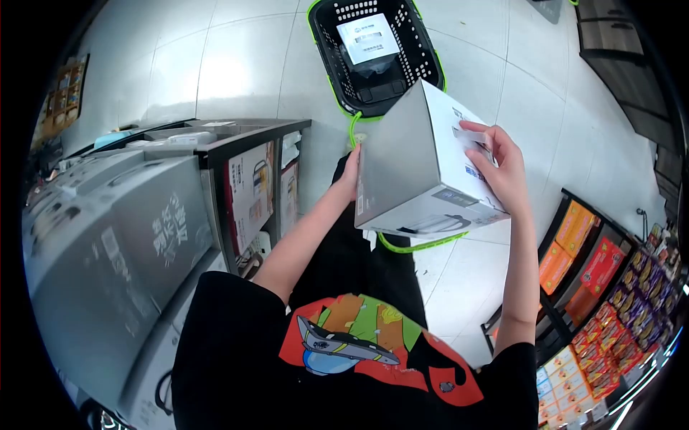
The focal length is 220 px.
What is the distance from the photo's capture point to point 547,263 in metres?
1.294

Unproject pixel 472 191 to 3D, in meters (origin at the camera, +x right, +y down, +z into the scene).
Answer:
(0.132, -0.037, 0.237)

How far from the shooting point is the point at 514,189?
21.9 centimetres

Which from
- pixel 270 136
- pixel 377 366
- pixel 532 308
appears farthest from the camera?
pixel 270 136

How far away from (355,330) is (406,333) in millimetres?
83

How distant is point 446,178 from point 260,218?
1.958 feet

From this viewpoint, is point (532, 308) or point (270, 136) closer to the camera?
point (532, 308)

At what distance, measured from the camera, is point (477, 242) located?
55.00 inches

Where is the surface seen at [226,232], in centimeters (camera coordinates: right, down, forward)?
(-30.0, 2.1, 42.5)

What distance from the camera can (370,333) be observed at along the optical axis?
260mm

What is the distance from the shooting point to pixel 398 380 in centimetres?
18.1

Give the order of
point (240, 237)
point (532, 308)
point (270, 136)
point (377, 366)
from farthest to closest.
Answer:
point (270, 136) → point (240, 237) → point (532, 308) → point (377, 366)

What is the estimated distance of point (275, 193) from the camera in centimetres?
73.9

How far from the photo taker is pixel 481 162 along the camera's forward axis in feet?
0.789

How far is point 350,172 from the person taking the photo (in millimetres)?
425

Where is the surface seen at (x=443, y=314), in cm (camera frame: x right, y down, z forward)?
(79.2, 87.8, 186.3)

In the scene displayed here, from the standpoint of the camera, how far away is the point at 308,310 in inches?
10.51

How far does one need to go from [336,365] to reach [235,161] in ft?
1.508

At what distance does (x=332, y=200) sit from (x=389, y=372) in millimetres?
302

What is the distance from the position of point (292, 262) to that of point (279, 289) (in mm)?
49

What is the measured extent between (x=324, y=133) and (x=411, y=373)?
1.115 m

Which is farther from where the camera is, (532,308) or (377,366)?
(532,308)
